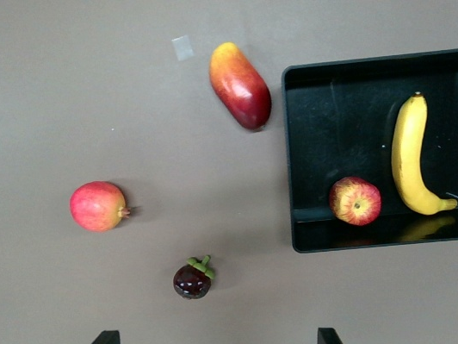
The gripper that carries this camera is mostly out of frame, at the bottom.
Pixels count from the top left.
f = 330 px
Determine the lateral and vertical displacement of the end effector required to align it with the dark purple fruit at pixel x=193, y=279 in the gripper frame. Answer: 68 millimeters left; 80 millimeters down
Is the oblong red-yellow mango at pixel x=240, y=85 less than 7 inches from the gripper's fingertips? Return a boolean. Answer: false
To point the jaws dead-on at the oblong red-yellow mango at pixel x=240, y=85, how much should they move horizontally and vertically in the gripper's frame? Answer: 8 millimeters right; 201 millimeters up
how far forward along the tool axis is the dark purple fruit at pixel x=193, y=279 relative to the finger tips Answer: 362 millimeters
